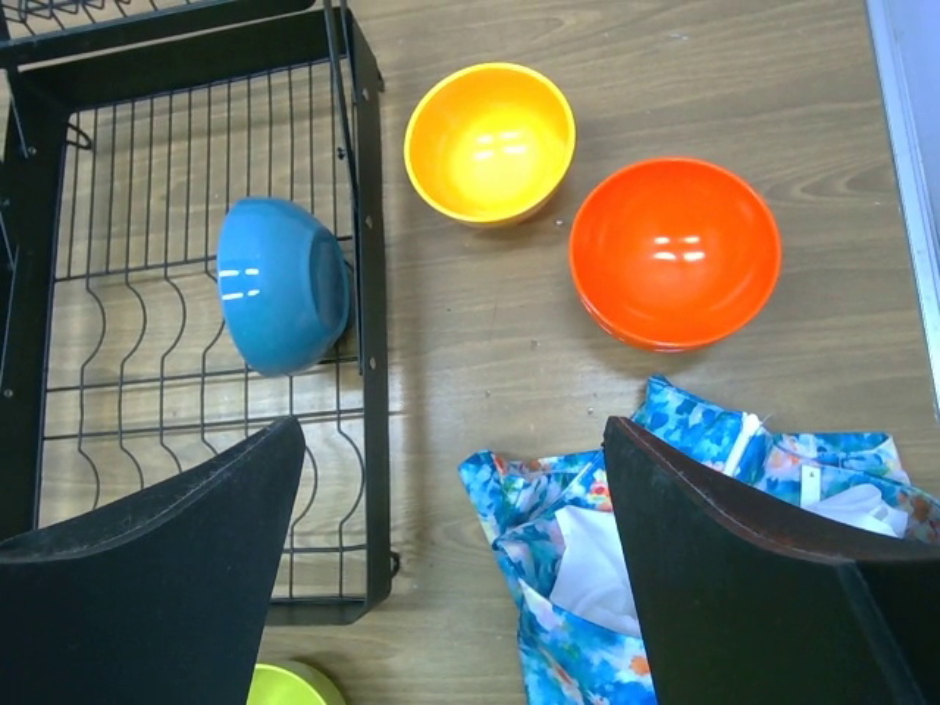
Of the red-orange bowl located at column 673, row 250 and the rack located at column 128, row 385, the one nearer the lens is the red-orange bowl.
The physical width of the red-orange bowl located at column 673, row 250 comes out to 113 mm.
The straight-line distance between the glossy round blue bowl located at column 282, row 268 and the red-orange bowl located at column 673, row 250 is 228 mm.
